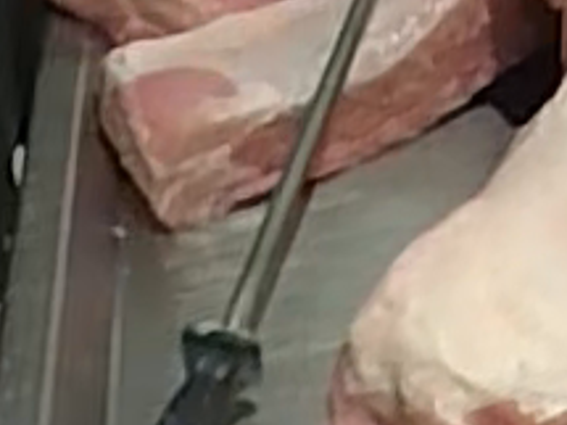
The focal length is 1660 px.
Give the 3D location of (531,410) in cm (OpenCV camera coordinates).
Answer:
(9.8, 7.8, 65.8)

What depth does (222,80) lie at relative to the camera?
0.863 meters

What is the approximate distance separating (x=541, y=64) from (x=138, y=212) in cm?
24.1

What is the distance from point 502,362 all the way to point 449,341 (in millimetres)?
31

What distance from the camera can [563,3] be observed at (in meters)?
0.851

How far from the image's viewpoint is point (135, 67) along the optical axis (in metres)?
0.886

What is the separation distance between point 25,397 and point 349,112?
0.801 feet

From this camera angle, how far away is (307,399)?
76.0cm

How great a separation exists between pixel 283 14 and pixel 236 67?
83 millimetres

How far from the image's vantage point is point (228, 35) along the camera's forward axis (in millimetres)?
916

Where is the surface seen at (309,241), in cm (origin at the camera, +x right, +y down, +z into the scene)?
(1.3, 1.5, 83.5)

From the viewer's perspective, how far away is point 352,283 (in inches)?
33.13

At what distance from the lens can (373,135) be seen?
0.887 metres

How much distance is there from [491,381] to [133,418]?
0.534 ft

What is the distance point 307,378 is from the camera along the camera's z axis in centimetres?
77.2

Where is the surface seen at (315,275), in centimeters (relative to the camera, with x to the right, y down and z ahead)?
(1.6, 3.1, 82.4)

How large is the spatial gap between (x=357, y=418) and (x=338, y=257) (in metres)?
0.136

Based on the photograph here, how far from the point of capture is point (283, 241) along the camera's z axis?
817 mm
